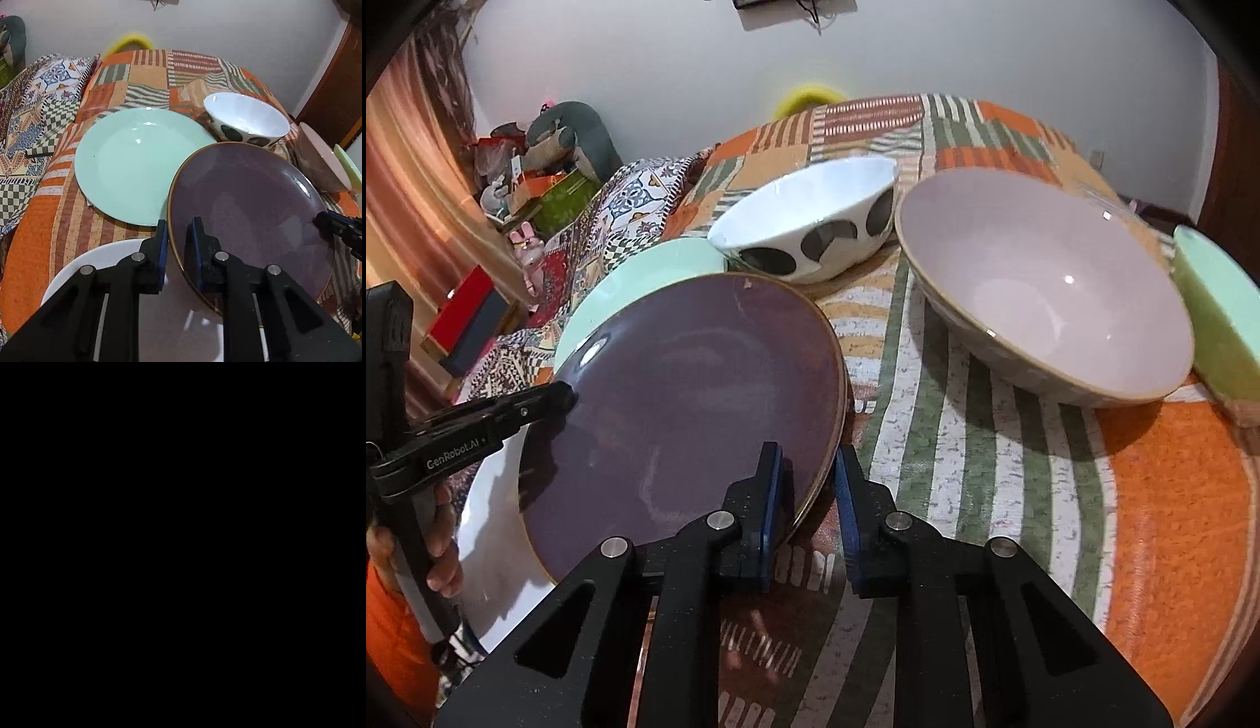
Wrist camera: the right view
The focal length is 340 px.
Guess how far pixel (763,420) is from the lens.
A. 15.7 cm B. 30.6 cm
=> A.
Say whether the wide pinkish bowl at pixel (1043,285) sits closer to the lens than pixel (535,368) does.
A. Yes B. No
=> A.
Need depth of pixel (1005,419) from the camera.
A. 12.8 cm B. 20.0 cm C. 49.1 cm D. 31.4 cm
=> A.
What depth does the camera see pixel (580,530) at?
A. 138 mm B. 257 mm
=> A.
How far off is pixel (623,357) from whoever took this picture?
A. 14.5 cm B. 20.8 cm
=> B.
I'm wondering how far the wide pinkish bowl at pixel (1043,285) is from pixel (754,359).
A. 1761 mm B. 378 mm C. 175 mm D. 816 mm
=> C.
